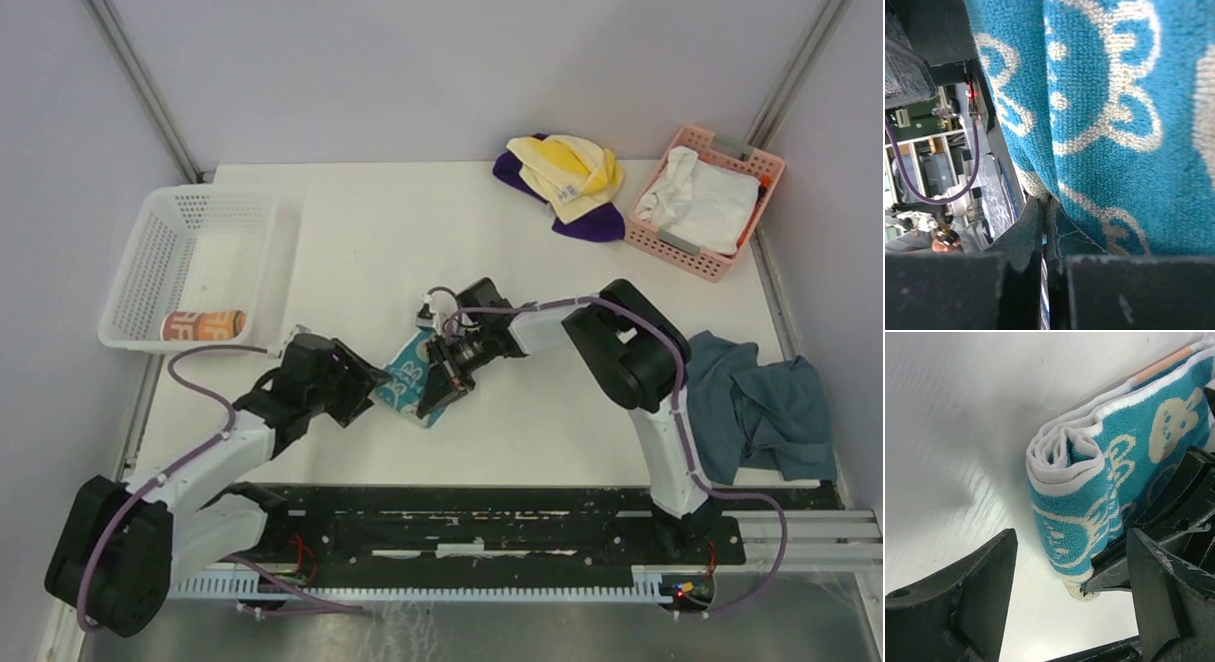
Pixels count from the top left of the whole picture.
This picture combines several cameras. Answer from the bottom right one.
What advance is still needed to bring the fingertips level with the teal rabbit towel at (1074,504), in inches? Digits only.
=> 0.5
